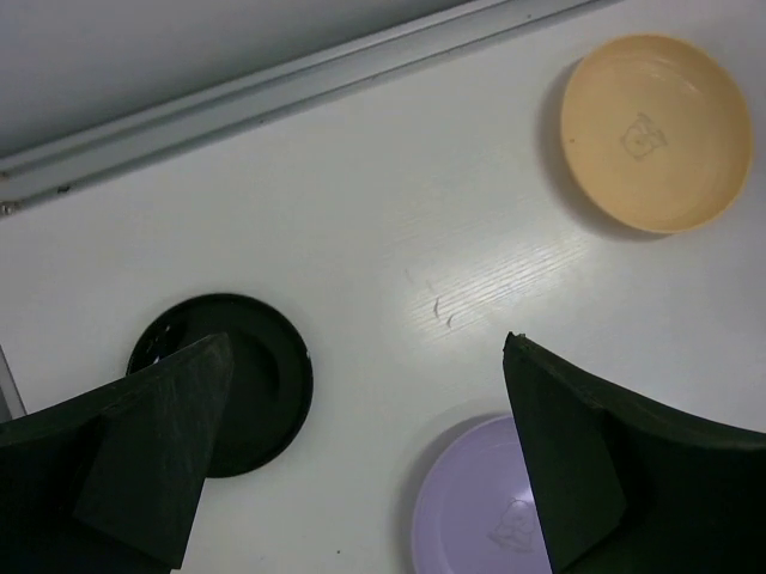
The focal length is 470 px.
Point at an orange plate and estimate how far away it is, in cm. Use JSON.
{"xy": [658, 130], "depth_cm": 46.5}
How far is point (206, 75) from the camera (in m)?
0.417
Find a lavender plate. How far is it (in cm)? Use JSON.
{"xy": [474, 525], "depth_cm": 41.0}
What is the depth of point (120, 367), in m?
0.390
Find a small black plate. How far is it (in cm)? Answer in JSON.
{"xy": [272, 379], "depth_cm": 39.3}
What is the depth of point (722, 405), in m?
0.447
